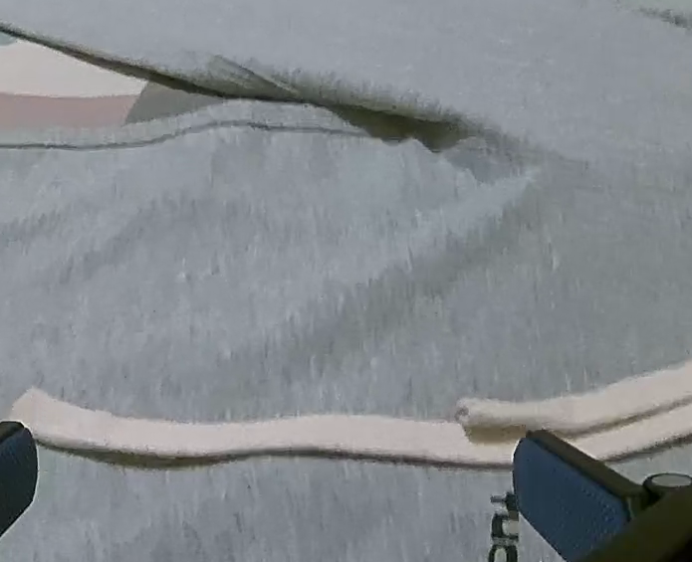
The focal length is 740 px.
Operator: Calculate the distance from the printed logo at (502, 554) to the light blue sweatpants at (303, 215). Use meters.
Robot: 0.148 meters
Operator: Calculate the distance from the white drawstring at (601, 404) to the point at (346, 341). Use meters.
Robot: 0.084 meters
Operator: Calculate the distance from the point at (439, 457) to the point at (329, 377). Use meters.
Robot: 0.044 meters
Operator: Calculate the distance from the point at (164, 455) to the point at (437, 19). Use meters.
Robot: 0.297 meters
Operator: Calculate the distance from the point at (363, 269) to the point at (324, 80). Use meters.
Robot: 0.107 meters
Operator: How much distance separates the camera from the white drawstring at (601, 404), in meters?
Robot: 0.221 meters
